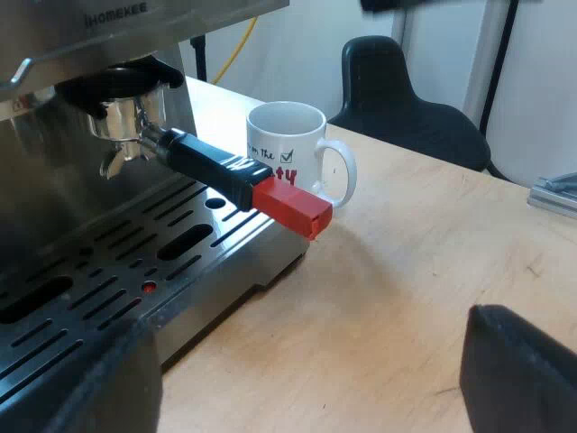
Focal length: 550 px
<question>Distance of the surface at (x=134, y=71) from the lens?
[A] 36.2 centimetres
[B] 60.7 centimetres</question>
<answer>A</answer>
<question>depth from camera for the surface at (x=34, y=330)
[A] 36.1 centimetres
[B] 18.8 centimetres</question>
<answer>A</answer>
<question>How far does the camera sit from the surface at (x=554, y=170)?
[A] 76.0 centimetres
[B] 142.0 centimetres</question>
<answer>B</answer>
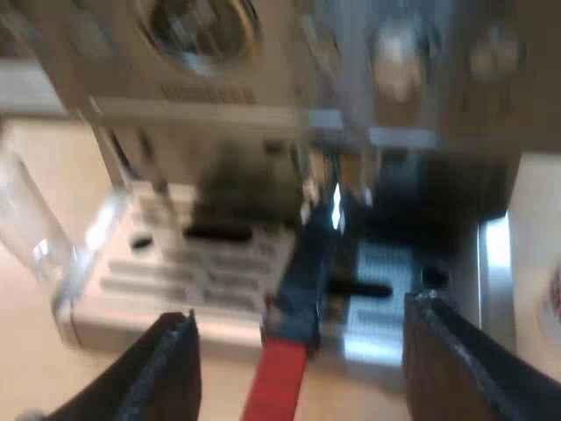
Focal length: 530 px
<question>Distance of the surface at (x=222, y=60) from the lens?
[A] 20.4 centimetres
[B] 33.6 centimetres</question>
<answer>A</answer>
<question>depth from camera for the surface at (x=498, y=35)
[A] 17.5 centimetres
[B] 59.7 centimetres
[C] 32.3 centimetres</question>
<answer>A</answer>
<question>How far does the camera sit from the surface at (x=353, y=65)?
[A] 19.4 centimetres
[B] 10.3 centimetres</question>
<answer>A</answer>
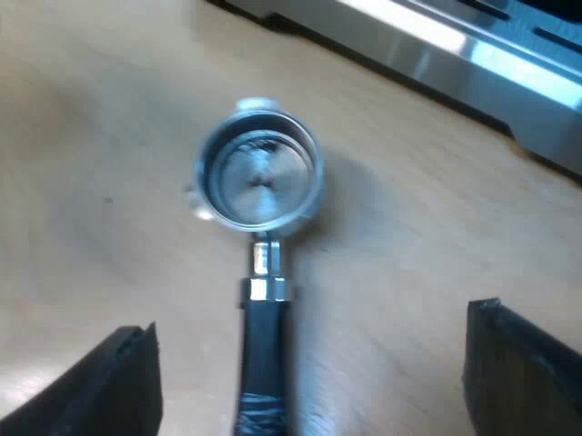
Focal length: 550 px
<question>Distance of the surface at (x=365, y=302) from the lens?
[A] 29.0 centimetres
[B] 274.0 centimetres
[C] 129.6 centimetres
[D] 61.3 centimetres</question>
<answer>A</answer>
<question>depth from camera for the surface at (x=316, y=242)
[A] 207.0 centimetres
[B] 57.6 centimetres
[C] 30.4 centimetres
[D] 109.2 centimetres</question>
<answer>C</answer>
<question>How far does the camera sit from the surface at (x=436, y=91)?
[A] 61.5 centimetres
[B] 31.0 centimetres
[C] 122.0 centimetres</question>
<answer>B</answer>
